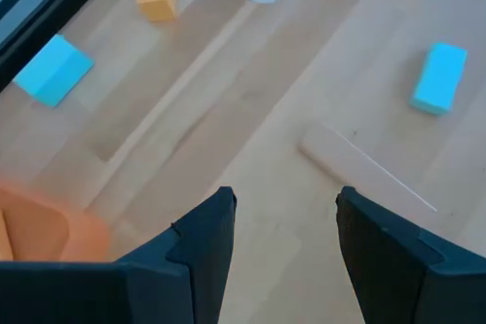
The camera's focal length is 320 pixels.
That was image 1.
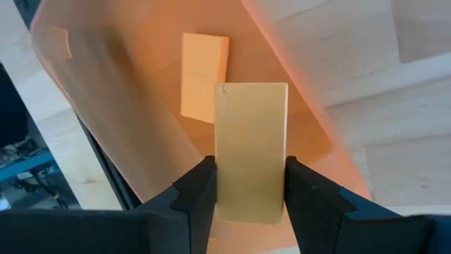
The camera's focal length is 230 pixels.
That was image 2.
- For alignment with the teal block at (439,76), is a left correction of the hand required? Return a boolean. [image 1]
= False
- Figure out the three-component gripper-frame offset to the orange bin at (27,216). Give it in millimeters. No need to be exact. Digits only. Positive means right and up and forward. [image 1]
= (-220, -99, 154)
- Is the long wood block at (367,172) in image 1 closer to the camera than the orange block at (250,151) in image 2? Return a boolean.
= False
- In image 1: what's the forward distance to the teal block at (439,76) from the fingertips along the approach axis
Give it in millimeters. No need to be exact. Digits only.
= 184
